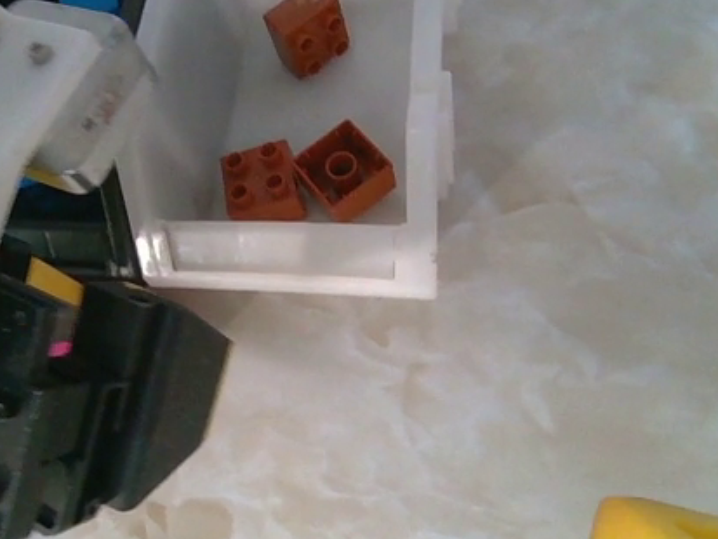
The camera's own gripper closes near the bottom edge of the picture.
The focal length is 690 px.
the brown lego seen at (x=306, y=25) vertical alignment error from the gripper's centerline, hand camera: up: 0.039 metres
the orange brick seen at (x=259, y=179) distance from fingertips: 0.223 metres
the brown lego seen at (x=306, y=25) lateral displacement from the gripper axis: right: 0.012 metres
range to the brown lego seen at (x=306, y=25): 0.313 metres
